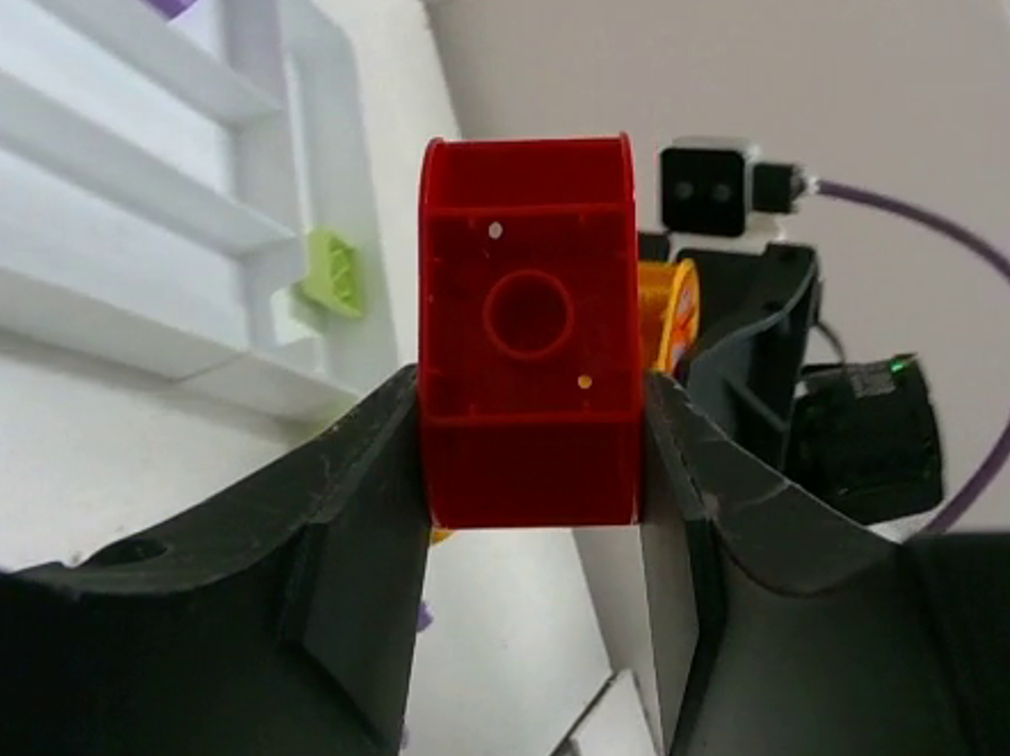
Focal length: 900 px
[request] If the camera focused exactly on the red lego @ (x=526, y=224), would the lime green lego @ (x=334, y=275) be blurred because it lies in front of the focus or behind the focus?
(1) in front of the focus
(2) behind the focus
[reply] 2
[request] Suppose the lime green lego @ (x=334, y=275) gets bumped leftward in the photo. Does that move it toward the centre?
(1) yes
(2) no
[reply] 2
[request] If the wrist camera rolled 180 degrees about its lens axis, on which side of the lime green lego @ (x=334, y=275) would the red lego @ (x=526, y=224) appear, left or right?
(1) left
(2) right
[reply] 1
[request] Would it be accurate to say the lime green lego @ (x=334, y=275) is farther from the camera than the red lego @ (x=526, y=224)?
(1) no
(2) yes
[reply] 2
